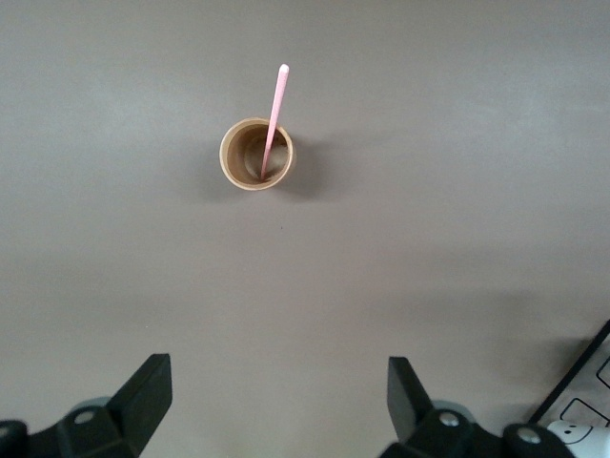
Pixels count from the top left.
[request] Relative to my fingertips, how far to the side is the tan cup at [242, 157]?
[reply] Left by 0.075 metres.
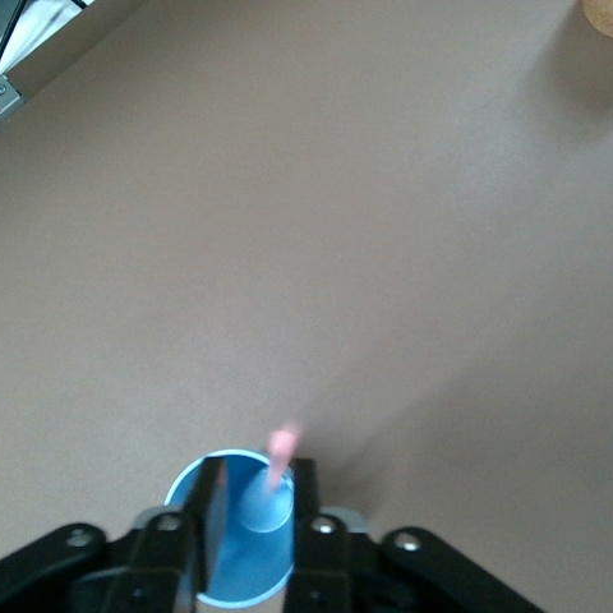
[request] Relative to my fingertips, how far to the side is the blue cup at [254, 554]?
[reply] Left by 0.012 metres.
